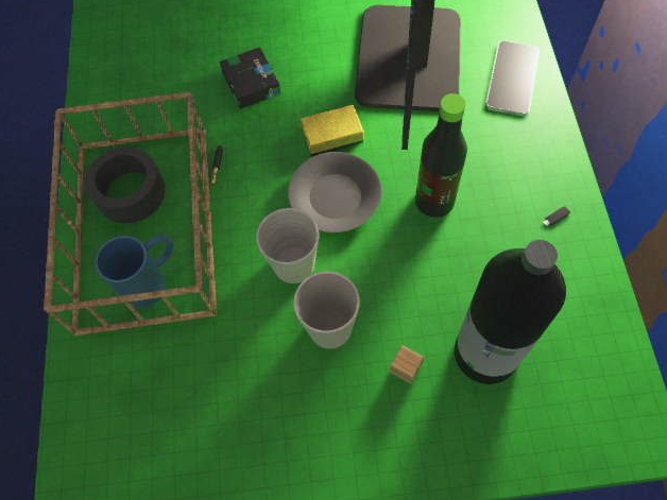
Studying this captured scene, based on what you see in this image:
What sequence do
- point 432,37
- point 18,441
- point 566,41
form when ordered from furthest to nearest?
point 566,41 → point 18,441 → point 432,37

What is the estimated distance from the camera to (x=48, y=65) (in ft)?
6.475

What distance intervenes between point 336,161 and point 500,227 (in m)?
0.268

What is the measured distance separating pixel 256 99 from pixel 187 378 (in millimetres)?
465

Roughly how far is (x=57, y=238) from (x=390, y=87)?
0.570 meters

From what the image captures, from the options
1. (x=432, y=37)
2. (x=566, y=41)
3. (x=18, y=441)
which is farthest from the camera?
(x=566, y=41)

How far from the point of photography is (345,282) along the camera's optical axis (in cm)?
85.4

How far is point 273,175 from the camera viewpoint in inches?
40.98

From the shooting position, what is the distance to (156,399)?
2.938 ft

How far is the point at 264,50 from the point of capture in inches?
45.35

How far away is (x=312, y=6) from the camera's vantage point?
46.91 inches

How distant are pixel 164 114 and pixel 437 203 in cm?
43.5

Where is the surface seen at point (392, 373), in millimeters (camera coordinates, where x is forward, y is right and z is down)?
(891, 79, 164)

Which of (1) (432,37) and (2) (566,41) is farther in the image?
(2) (566,41)

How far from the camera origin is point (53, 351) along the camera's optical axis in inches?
36.64

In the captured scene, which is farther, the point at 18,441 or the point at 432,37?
the point at 18,441

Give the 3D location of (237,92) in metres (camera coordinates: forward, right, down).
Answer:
(1.078, -0.154, -0.253)

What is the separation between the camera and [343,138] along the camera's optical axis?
3.393 ft

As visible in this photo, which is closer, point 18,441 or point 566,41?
point 18,441

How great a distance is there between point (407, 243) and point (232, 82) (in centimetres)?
39.4

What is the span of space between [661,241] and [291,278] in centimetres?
78.3

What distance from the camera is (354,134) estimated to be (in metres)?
1.034

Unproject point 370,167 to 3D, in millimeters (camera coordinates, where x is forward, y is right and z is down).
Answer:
(1017, 56, -126)
